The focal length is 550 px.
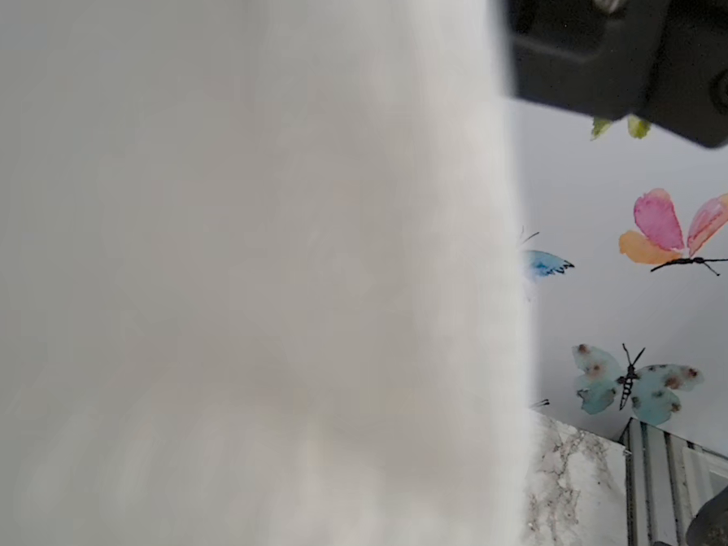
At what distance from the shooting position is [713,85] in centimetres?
9.1

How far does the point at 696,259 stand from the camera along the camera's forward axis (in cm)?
57.3

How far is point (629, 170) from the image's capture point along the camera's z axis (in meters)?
0.57

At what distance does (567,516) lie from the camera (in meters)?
0.49

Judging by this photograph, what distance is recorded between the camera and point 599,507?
1.656 feet

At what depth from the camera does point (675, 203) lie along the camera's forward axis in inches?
22.30

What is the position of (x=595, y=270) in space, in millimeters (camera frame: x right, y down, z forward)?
(270, -1, 618)

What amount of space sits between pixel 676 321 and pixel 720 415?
12.9cm

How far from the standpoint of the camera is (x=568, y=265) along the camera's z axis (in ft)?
2.06

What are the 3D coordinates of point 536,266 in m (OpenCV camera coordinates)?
(0.207, -0.005, 0.642)

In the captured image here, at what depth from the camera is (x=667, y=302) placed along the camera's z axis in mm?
597

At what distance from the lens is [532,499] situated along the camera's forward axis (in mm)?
502

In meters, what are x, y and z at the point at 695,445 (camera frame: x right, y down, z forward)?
(0.415, 0.200, 0.623)

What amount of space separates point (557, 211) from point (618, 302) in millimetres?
124
